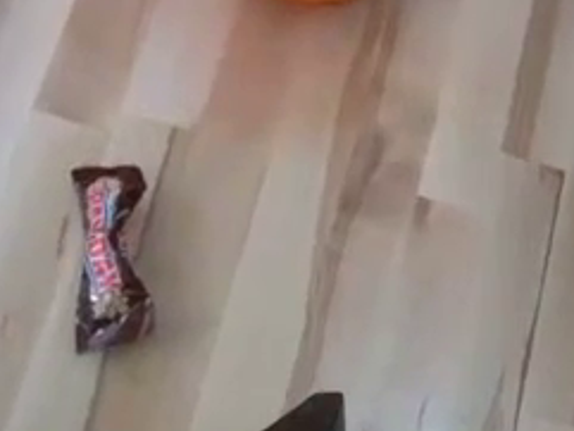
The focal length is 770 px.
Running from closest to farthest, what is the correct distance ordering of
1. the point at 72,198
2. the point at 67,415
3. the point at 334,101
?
the point at 67,415 → the point at 72,198 → the point at 334,101

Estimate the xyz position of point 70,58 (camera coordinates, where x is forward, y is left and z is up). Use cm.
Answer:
(46.5, 11.8, 8.6)

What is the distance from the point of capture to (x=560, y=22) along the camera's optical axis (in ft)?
1.631

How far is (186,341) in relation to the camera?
0.422m

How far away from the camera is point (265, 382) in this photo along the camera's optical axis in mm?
418

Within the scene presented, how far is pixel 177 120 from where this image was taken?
45.9 centimetres

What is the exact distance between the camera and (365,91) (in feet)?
1.551

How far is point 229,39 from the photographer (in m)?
0.476

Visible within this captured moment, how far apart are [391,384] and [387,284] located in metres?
0.057

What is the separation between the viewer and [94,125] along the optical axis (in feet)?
1.490

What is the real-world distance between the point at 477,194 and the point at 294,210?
11.1cm

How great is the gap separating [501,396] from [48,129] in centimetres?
29.2

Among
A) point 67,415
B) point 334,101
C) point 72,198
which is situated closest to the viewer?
point 67,415

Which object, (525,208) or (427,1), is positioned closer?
(525,208)

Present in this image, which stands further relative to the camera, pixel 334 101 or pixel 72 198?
pixel 334 101

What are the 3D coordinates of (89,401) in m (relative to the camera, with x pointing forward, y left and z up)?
(0.409, 0.100, -0.096)

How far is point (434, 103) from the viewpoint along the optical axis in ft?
1.555

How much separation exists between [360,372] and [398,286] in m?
0.054

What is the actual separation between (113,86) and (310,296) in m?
0.162

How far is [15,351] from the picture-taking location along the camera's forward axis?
0.415 meters

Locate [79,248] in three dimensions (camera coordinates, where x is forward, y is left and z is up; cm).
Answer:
(43.3, 10.8, -1.9)

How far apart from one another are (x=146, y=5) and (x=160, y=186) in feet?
0.363

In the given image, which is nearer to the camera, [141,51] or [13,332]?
[13,332]
